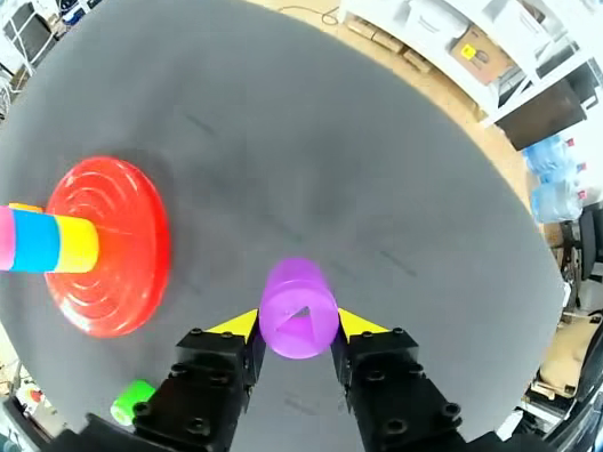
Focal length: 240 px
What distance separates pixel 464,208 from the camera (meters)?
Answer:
0.215 m
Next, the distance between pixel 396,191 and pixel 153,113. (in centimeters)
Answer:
25.4 cm
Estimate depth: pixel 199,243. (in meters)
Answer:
0.188 m
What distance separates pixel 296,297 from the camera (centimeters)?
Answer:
8.6 cm
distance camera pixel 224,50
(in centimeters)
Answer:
20.9 cm
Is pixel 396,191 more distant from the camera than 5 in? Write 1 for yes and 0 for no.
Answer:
1
